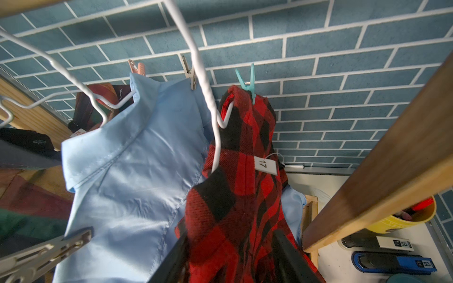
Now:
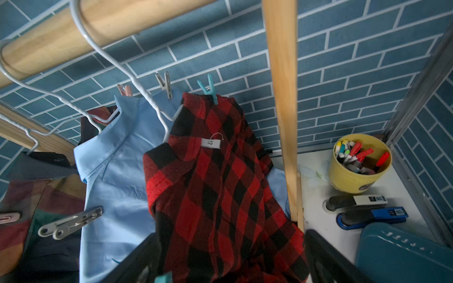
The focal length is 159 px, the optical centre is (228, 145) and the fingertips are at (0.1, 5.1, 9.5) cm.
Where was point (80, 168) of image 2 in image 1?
[67, 173]
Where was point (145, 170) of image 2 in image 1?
[194, 223]
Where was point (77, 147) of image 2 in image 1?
[68, 140]
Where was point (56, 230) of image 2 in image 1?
[12, 277]
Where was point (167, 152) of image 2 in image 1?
[228, 190]
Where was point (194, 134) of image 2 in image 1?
[243, 149]
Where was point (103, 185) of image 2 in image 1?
[98, 199]
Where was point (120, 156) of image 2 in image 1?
[127, 158]
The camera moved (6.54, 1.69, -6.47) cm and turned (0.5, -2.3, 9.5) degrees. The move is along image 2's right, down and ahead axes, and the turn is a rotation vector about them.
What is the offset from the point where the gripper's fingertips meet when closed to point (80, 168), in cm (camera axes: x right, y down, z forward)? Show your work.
In image 1: (67, 173)
Lens distortion: small
With the camera's turn undone = (67, 173) rotated by (-0.5, 2.3, -9.5) degrees = (86, 198)
Parallax in y = 198 - 168 = 30 px
Pixels from centre = 198 - 145 = 53 px
Depth = (focal length * move down - pixels from centre * move ahead) / parallax = (159 * 1.69 - 53 * (-6.47)) / 30 = (268.71 - (-342.91)) / 30 = 611.62 / 30 = 20.4 cm
Right of the camera: about -19.1 cm
Down from the camera: about 2.8 cm
From the fingertips = (right, down, depth) - fingertips = (-19.1, 2.8, 20.4) - (0.1, 5.1, 9.5) = (-19.2, -2.3, 10.9) cm
Would the fingertips close on that exact spot? no
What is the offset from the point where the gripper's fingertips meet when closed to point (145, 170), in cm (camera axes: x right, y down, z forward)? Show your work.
In image 1: (194, 223)
Lens distortion: small
With the camera's turn undone = (194, 223) rotated by (-0.5, 2.3, -9.5) degrees = (214, 228)
Parallax in x = 214 - 145 = 69 px
Pixels from centre = 214 - 228 = -14 px
Depth = (focal length * move right - pixels from centre * move ahead) / parallax = (159 * 6.54 - (-14) * (-6.47)) / 69 = (1039.86 - 90.58) / 69 = 949.28 / 69 = 13.8 cm
Right of the camera: about -7.1 cm
Down from the camera: about 2.0 cm
From the fingertips = (right, down, depth) - fingertips = (-7.1, 2.0, 13.8) - (0.1, 5.1, 9.5) = (-7.2, -3.1, 4.3) cm
Would the fingertips close on that exact spot? no
